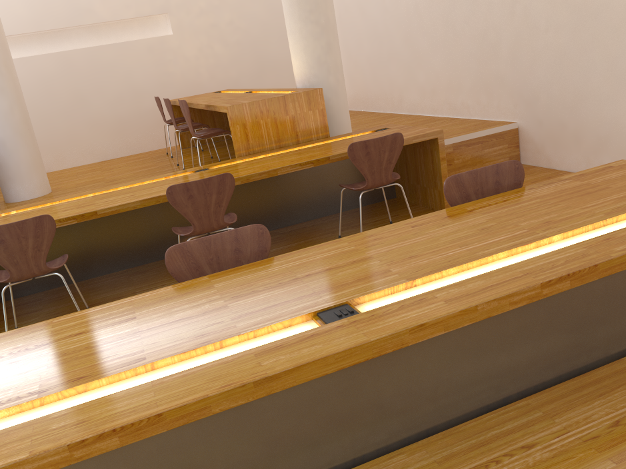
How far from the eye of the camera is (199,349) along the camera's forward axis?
149 centimetres

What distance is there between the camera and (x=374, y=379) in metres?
1.42

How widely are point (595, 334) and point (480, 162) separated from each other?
3678 millimetres

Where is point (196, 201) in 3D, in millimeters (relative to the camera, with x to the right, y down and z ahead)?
(-649, -184, 3281)

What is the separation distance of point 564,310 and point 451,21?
4.77 m

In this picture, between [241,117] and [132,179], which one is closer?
[241,117]

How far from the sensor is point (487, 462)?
139 cm

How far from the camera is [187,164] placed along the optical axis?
6007 millimetres

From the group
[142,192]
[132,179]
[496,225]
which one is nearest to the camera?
[496,225]

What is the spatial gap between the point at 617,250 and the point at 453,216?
64 cm

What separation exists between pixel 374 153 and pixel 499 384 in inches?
89.2

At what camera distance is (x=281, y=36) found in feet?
26.1

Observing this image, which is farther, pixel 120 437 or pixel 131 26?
pixel 131 26

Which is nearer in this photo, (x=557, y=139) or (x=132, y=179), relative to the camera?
(x=557, y=139)

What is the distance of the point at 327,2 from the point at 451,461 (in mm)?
4211

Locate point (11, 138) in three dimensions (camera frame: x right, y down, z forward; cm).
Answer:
(-277, -88, 538)

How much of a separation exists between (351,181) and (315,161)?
97 cm

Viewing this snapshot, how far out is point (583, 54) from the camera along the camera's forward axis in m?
4.36

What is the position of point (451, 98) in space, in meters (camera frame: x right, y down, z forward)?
(1.42, -1.39, 6.05)

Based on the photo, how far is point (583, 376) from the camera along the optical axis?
5.38ft

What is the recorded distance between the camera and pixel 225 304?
1728mm

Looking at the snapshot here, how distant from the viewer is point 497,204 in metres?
2.22

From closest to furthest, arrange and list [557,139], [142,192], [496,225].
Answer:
[496,225] → [142,192] → [557,139]
